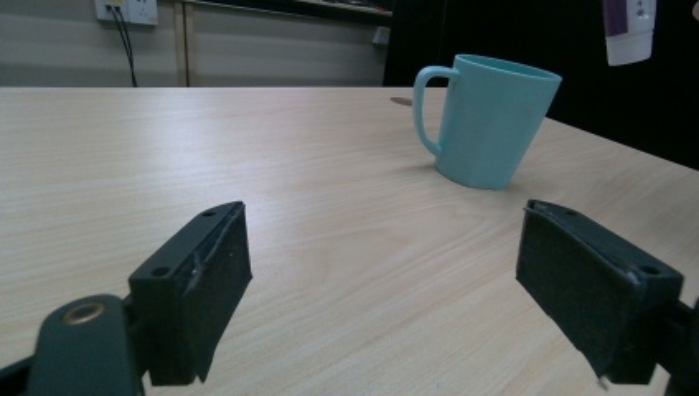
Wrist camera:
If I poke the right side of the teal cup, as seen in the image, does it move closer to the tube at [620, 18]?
no
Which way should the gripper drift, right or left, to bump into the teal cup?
right
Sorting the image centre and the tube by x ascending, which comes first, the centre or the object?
the centre
